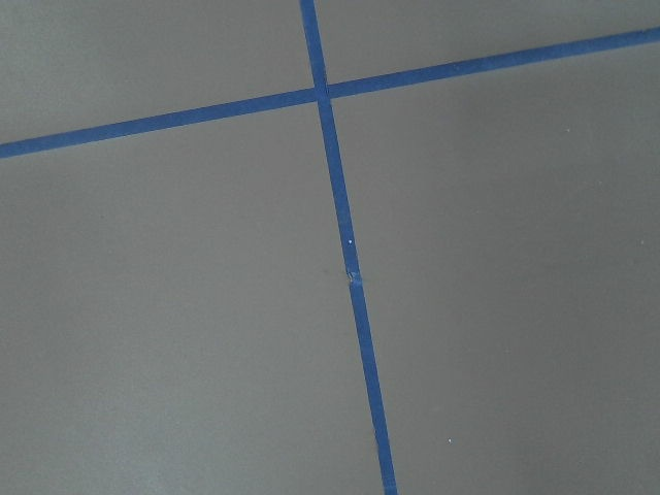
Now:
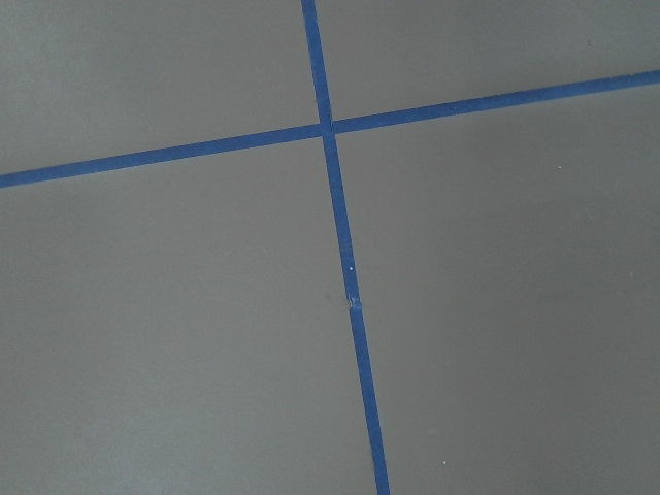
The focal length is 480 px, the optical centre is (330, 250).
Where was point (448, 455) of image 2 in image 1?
[453, 432]
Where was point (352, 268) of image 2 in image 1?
[351, 241]
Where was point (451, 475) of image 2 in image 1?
[456, 453]
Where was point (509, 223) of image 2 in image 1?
[515, 190]
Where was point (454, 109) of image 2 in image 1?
[456, 70]
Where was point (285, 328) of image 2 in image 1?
[282, 305]
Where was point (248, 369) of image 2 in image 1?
[244, 348]
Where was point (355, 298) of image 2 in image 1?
[355, 272]
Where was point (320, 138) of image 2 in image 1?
[315, 103]
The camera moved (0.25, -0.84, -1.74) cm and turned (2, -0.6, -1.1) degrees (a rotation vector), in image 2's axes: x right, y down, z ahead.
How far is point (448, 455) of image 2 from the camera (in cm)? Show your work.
Same point in image 1: (453, 432)
Lens distortion: small
Without the rotation = (453, 432) rotated by (-2, 0.6, 1.1) degrees = (456, 454)
Disparity in x = 456 − 448 = 8 px, too small to triangulate
Estimated depth ≈ 38.2 cm
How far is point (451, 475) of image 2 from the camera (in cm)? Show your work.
Same point in image 1: (456, 453)
Lens distortion: small
Without the rotation = (456, 453) rotated by (-2, 0.6, 1.1) degrees = (459, 476)
Disparity in x = 459 − 451 = 8 px, too small to triangulate
Estimated depth ≈ 38.3 cm
